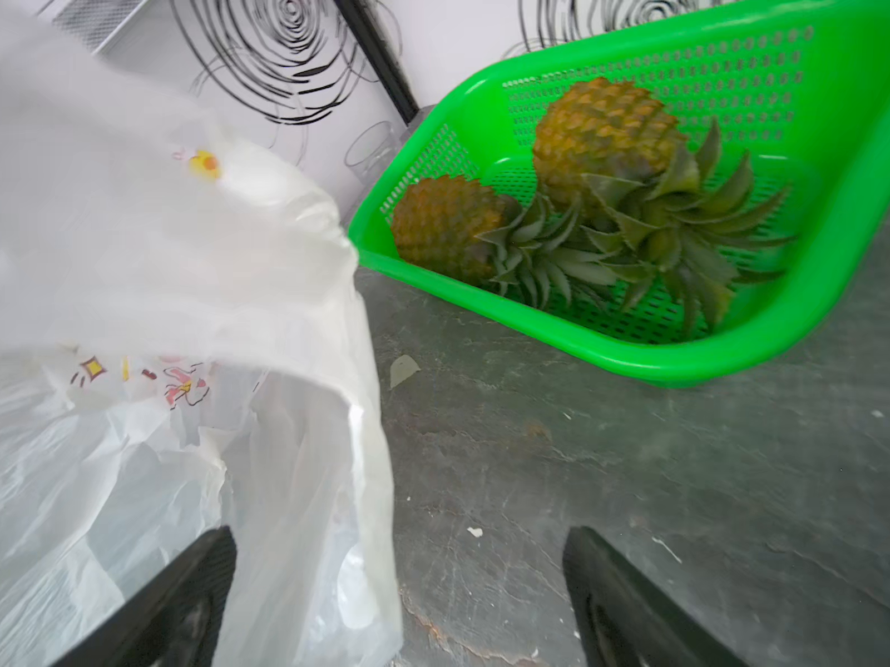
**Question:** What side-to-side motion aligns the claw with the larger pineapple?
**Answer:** I'd say 14.2 centimeters to the right.

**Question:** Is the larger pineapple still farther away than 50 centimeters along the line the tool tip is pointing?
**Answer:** no

